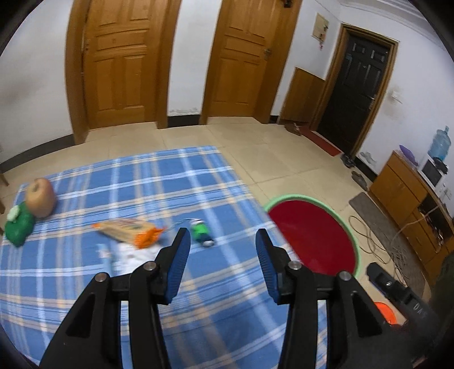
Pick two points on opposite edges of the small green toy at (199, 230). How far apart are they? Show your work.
True span ≈ 4.4 cm
Edge pixels: (194, 218), (207, 247)
Span in pixels = √((207 - 194)² + (247 - 218)²) = 32 px
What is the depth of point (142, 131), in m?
1.514
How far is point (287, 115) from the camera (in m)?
2.262
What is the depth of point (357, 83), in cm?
163.8
